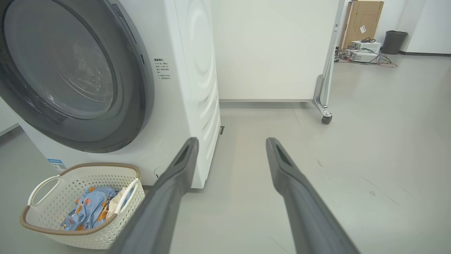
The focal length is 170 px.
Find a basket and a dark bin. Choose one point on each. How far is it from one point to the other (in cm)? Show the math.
Basket: pixel (44, 213), depth ≈ 46.4 cm
Dark bin: pixel (395, 37), depth ≈ 214.9 cm
Gap across the image ≈ 308.3 cm
Depth gap = 214.9 − 46.4 = 168.5 cm
Straight-line distance = √(gap across the image² + depth gap²) = √(308.3² + 168.5²) = 351.3 cm
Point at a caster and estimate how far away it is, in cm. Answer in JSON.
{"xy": [326, 120], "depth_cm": 91.6}
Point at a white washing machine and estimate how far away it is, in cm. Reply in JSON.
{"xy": [99, 41], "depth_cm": 34.0}
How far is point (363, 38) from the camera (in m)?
2.382
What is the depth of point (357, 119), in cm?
94.9
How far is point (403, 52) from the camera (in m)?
2.188
